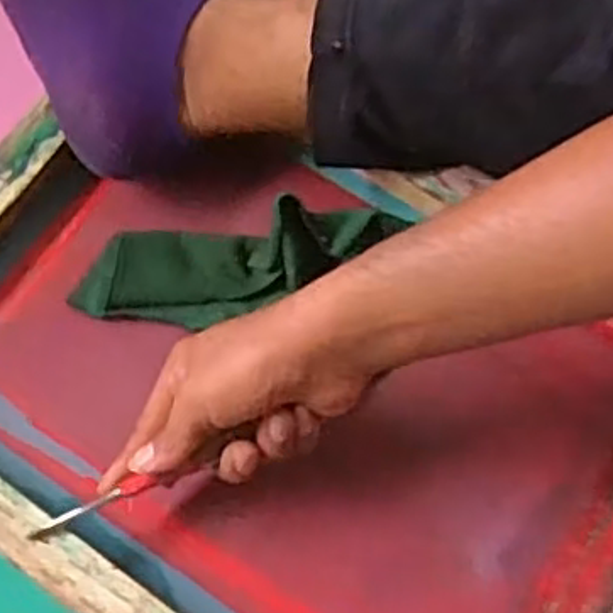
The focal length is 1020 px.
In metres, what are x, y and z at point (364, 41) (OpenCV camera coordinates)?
(0.032, -0.151, 0.580)

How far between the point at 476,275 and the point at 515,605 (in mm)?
210

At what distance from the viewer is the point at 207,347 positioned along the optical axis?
52.8cm

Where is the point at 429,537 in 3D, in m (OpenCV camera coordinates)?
(0.070, 0.133, 0.601)

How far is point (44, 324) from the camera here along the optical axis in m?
0.63

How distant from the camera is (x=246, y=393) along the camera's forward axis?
20.35 inches

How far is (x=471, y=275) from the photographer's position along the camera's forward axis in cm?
48.7

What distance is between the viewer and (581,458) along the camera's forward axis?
23.77 inches

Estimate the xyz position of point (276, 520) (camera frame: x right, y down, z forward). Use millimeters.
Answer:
(-18, 125, 599)

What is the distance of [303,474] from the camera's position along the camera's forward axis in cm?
60.6

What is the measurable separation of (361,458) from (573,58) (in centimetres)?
25.2

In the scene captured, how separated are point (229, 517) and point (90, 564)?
0.09 metres

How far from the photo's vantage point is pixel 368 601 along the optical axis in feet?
1.94

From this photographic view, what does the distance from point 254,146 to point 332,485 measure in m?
0.21

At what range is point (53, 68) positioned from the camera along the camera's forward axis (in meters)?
0.61

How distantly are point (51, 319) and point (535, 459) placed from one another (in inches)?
11.94

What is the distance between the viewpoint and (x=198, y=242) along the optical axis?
0.64 meters

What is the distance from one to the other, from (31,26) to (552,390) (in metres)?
0.38
